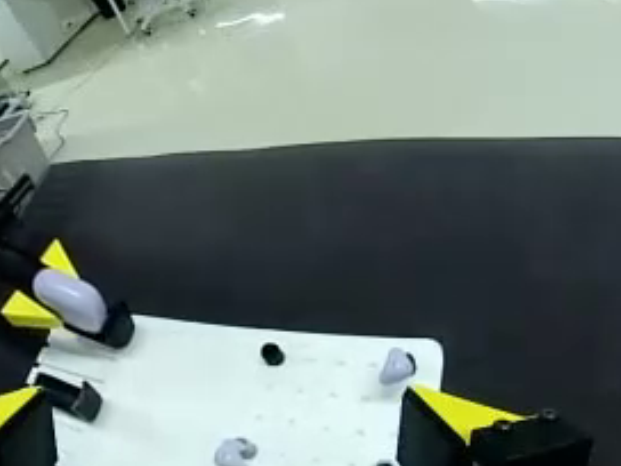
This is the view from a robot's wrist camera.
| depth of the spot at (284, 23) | 2358 millimeters |
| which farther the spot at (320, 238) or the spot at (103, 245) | The spot at (103, 245) |
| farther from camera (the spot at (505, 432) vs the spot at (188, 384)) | The spot at (188, 384) |
